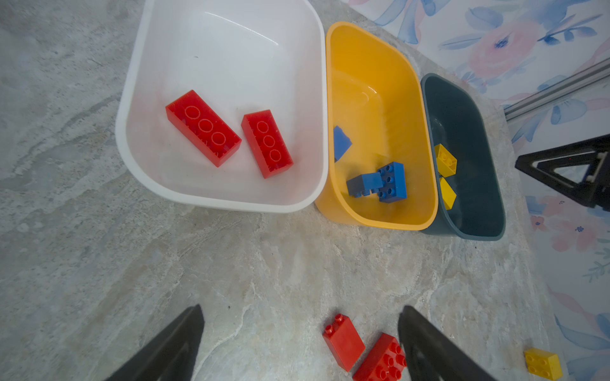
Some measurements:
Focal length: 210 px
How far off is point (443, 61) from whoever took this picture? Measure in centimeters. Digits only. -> 52.2
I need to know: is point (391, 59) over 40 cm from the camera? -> No.
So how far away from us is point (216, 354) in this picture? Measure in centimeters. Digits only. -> 18.9
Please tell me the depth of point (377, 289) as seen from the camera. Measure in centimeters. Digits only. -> 27.9
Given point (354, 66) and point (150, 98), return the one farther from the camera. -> point (354, 66)
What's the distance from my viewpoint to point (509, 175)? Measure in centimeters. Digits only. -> 53.6
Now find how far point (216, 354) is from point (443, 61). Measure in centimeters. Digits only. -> 69.6
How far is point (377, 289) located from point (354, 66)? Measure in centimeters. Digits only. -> 30.2
